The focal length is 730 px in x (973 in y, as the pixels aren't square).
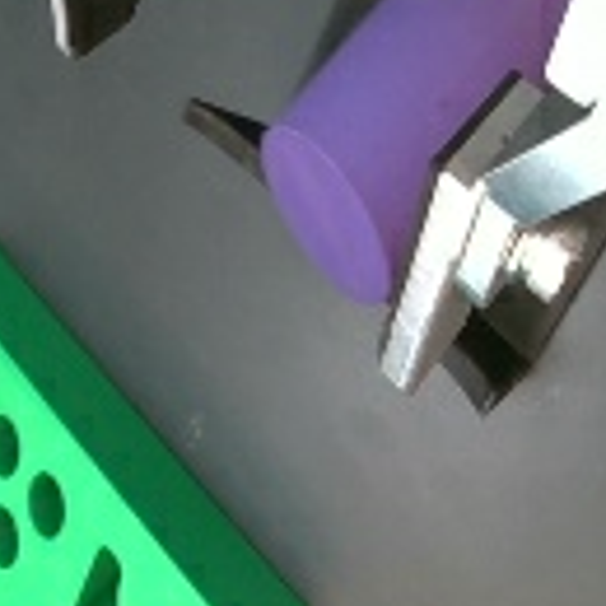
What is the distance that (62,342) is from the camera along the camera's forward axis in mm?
350

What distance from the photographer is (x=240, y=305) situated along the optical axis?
32.3cm

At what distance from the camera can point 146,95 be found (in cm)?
34.0

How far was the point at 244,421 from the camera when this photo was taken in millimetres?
323

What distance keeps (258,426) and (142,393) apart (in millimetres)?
63

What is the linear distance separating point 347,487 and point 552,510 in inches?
3.01

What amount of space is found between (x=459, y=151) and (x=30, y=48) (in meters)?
0.315

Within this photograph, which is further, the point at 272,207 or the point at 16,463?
the point at 16,463

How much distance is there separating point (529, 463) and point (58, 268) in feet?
0.758

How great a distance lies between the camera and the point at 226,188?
32.5cm

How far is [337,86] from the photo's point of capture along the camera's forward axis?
202 millimetres

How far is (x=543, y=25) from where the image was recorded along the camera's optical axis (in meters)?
0.217

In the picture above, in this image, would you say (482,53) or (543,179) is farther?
(482,53)

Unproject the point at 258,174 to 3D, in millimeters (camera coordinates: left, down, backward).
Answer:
(16, -33, -251)

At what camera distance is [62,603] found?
304mm

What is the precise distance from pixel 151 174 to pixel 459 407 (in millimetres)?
159

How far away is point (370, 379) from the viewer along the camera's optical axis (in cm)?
30.1

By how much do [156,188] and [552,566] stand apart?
203 mm

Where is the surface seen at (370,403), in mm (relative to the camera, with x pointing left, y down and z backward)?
(-26, 30, -301)

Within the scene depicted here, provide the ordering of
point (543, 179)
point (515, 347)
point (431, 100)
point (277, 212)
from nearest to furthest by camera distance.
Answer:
point (543, 179), point (431, 100), point (515, 347), point (277, 212)

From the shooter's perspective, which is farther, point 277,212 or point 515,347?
point 277,212

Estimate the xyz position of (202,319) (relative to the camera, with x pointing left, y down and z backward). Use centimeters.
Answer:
(4.6, 0.6, -33.1)

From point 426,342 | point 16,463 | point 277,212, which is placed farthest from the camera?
point 16,463
